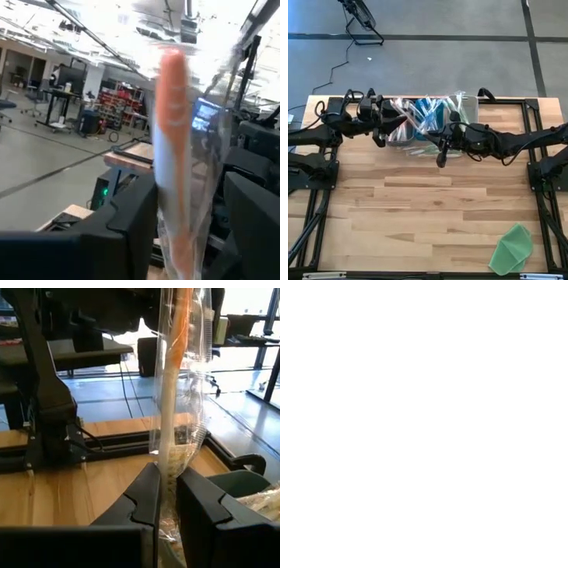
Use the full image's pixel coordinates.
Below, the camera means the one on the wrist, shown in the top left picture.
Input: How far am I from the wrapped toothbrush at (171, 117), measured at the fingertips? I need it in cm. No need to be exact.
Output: 4 cm
